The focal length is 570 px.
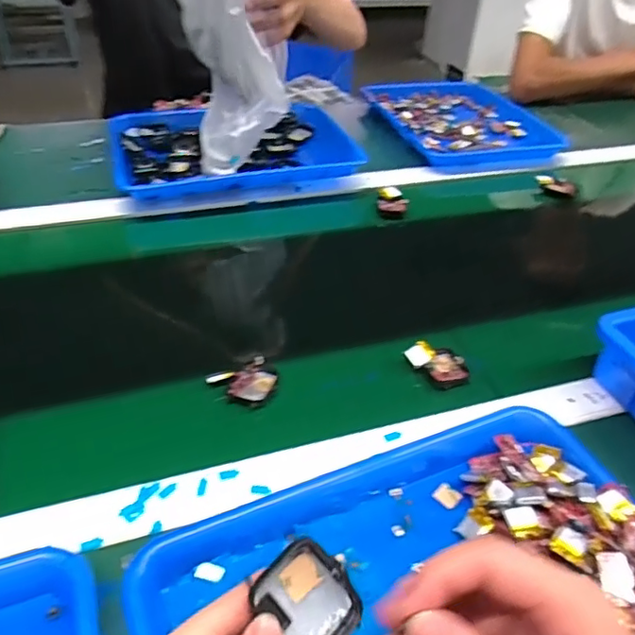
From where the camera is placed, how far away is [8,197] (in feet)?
2.344

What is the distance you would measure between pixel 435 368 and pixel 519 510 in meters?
0.158

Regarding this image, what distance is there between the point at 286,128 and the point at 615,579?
0.746 metres

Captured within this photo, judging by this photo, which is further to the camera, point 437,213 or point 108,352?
point 108,352

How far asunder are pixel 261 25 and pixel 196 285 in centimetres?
47.9

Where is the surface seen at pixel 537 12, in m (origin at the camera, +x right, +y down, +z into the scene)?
(0.388, -0.538, 1.009)

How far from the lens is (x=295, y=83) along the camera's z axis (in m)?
1.817

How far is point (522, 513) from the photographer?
0.384m

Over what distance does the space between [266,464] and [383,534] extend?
0.101m

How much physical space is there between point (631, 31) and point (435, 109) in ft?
1.503

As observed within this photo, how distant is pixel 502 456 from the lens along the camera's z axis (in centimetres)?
42.9

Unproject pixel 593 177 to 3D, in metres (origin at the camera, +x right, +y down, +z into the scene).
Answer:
(0.655, -0.332, 1.354)

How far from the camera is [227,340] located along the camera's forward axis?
0.962 m

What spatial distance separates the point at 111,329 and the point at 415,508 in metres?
0.784

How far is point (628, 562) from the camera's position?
341 mm

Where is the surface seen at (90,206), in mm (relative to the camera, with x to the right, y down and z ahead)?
(-278, -136, 699)

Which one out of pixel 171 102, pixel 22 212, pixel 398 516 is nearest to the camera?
pixel 398 516

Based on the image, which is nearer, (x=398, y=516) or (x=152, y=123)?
(x=398, y=516)

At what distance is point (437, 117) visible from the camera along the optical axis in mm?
969

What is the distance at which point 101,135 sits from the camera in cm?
87.4

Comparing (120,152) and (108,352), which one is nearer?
(120,152)

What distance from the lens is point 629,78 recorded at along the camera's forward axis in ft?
3.395

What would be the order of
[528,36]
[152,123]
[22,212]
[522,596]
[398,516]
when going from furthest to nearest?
[528,36], [152,123], [22,212], [398,516], [522,596]
